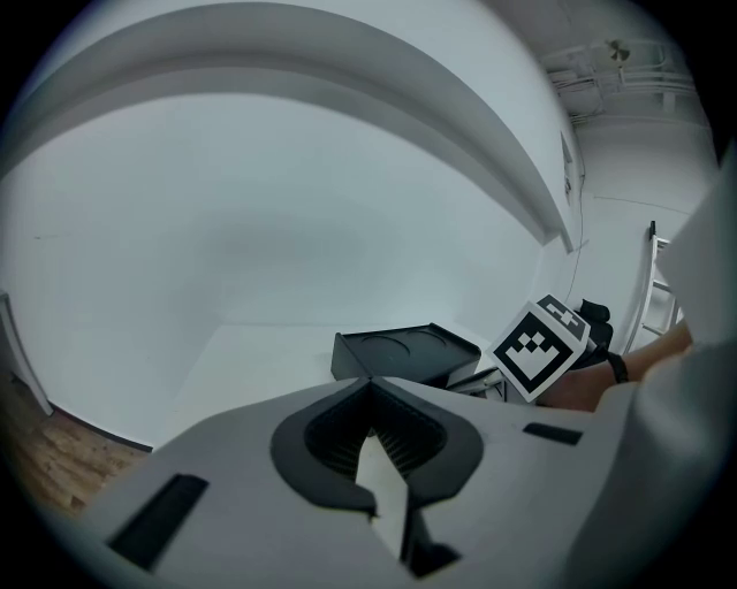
camera-to-point (392,184) distance	43.9 cm
estimated depth of point (466,437)	4.6 cm
point (228,183) or point (412,146) nearer camera	Point (228,183)
